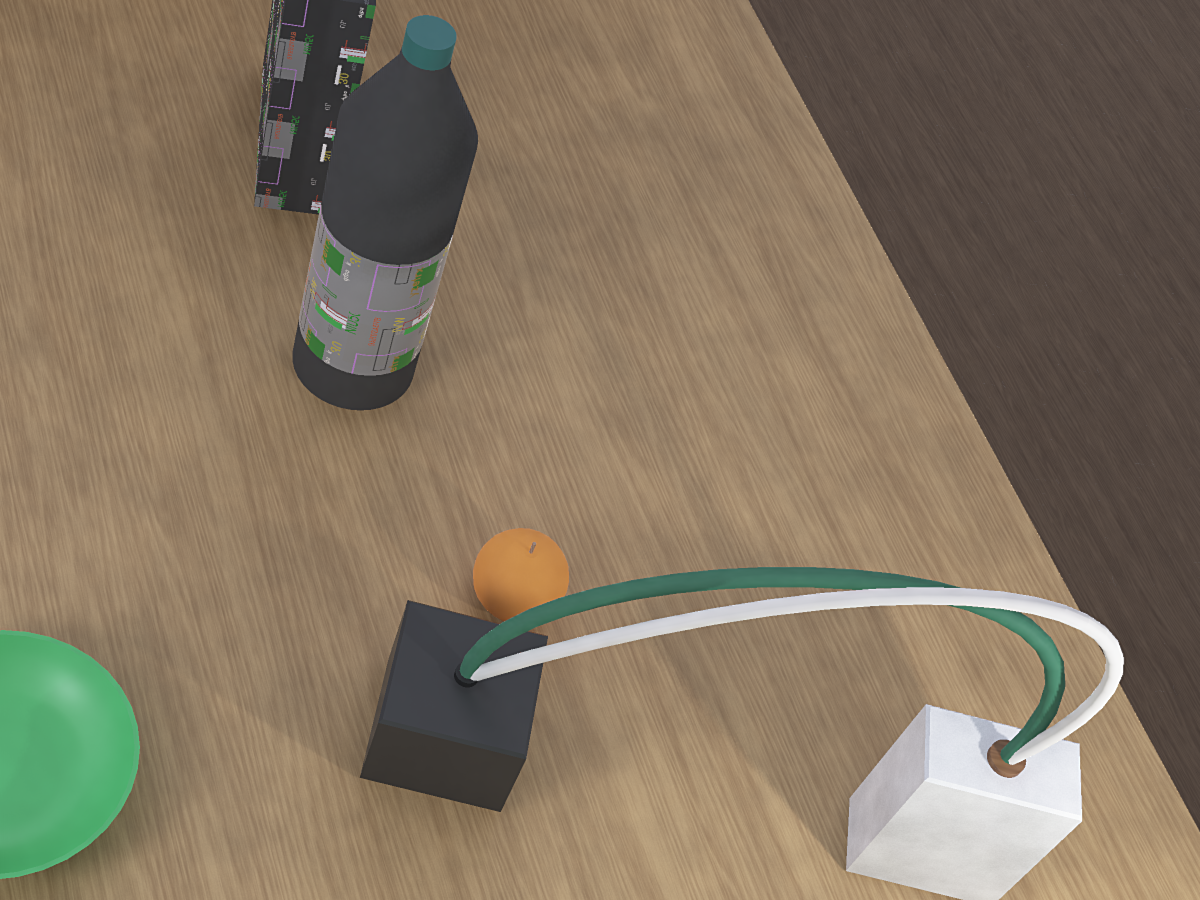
- Is the bottle at column 385, row 224 nearer than 0.7 meters to the camera or not? (Y/N)
= N
- Depth comparison between the point at column 303, row 71 and the point at column 27, row 843: which is farther?
= point at column 303, row 71
- Give me the depth of the point at column 21, row 861. Give it in meters.
= 1.02
- Checking: how far is the point at column 1127, row 655 from my camera right now? Give it in meters.
= 2.44
- Report the depth difference of the point at column 267, row 66 with respect to the point at column 18, row 565. Give it in meters.
= 0.24
- Distance of the point at column 1127, row 655 relative to the bottle at column 385, row 224? Give it in meters.
= 1.61
